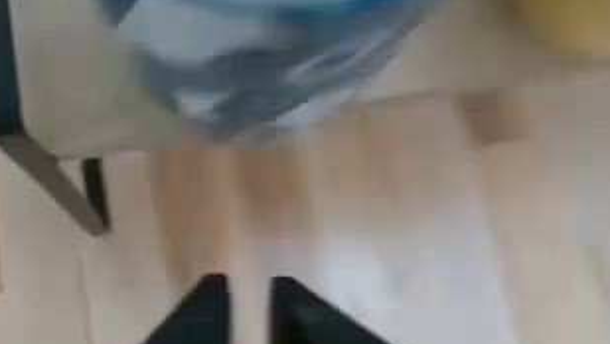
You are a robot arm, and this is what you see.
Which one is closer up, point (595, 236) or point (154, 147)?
point (154, 147)
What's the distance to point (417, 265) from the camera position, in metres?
0.357
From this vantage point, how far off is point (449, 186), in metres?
0.371
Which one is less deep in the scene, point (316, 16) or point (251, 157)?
point (316, 16)
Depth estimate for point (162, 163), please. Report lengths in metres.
0.350
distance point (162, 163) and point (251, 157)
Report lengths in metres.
0.049
